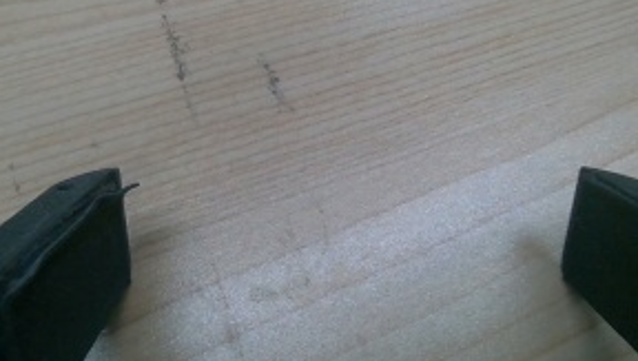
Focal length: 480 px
[INFO] est. distance the surface at 570,264 to the surface at 215,317: 7.0 cm
[INFO] further back: the surface at 94,207 or the surface at 570,264: the surface at 570,264
[INFO] the surface at 577,65 camera distance: 12.5 cm
[INFO] camera range to the surface at 215,317: 9.4 cm
[INFO] distance camera to the surface at 280,282: 9.8 cm
[INFO] the surface at 249,23 or the surface at 103,304 in front: the surface at 103,304
